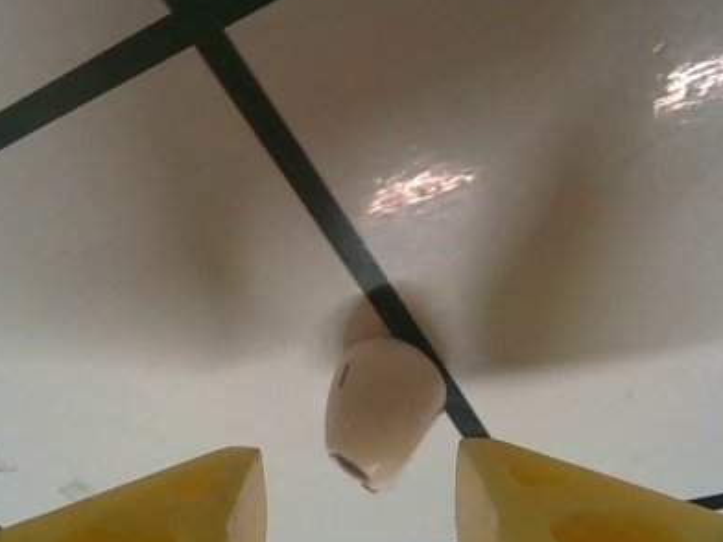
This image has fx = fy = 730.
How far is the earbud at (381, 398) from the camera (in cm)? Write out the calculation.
Real span: about 1.8 cm
Endpoints: (338, 465), (414, 349)
Span in pixels = sqrt((414 - 338)^2 + (465 - 349)^2) = 139 px
Distance = focal length * real span / span in pixels = 730 * 1.8 / 139 = 9.5 cm
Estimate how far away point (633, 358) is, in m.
0.097
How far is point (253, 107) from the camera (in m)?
0.082
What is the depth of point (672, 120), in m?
0.077
